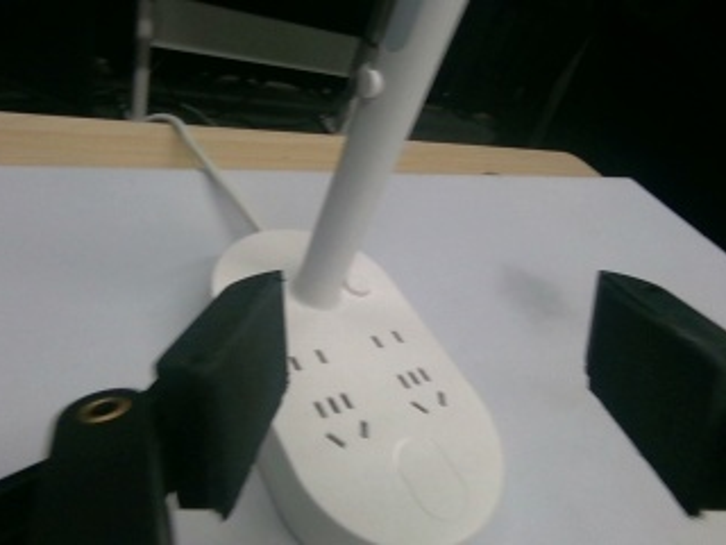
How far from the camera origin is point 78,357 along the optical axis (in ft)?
0.718

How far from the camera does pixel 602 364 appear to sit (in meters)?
0.093

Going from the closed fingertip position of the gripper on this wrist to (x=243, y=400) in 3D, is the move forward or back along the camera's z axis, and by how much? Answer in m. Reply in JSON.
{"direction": "back", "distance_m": 0.035}

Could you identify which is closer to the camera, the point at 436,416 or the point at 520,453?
the point at 436,416

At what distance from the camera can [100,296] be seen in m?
0.245

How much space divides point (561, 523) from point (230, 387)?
0.746 feet

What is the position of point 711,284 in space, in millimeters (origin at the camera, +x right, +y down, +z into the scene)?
(370, 13, 497)

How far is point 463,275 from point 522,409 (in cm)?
11.2

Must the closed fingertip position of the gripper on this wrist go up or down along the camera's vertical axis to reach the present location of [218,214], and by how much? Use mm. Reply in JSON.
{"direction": "up", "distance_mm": 44}

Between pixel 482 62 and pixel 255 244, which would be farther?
pixel 482 62

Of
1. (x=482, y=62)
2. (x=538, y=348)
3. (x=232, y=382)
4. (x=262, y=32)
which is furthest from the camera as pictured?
(x=482, y=62)

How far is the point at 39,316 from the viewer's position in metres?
0.227

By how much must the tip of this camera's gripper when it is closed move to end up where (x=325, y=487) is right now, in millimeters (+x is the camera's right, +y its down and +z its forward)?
(-30, 69, 64)

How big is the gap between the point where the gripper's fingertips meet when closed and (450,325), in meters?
0.208

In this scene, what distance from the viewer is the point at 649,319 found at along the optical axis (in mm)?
80

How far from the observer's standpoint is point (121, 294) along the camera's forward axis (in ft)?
0.818

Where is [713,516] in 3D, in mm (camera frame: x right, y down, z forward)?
(202, 141, 268)

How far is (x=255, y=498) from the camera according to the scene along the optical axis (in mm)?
198

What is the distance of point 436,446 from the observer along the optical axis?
20.4 cm

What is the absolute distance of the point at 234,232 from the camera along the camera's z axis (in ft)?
1.016

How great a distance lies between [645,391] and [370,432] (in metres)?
0.134

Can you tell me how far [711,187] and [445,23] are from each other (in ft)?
3.532

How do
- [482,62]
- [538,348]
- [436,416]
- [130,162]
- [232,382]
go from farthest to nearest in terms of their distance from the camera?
1. [482,62]
2. [130,162]
3. [538,348]
4. [436,416]
5. [232,382]

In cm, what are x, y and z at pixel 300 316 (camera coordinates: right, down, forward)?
(-2.9, 2.1, 23.3)

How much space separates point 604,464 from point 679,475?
0.760ft

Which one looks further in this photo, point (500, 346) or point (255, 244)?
point (500, 346)
